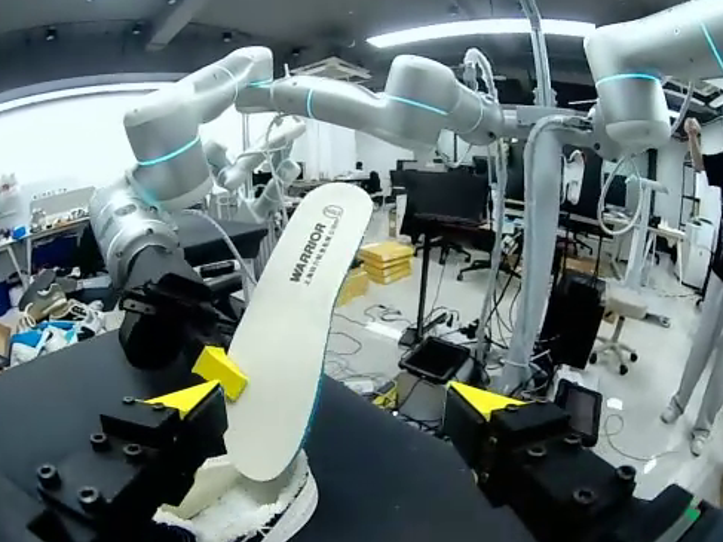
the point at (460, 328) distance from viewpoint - 131 cm
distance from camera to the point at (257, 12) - 305 cm
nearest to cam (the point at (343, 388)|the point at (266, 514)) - the point at (266, 514)
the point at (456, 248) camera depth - 379 cm
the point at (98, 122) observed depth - 285 cm
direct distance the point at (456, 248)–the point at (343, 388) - 362 cm
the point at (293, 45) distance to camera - 430 cm
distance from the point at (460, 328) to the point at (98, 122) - 493 cm
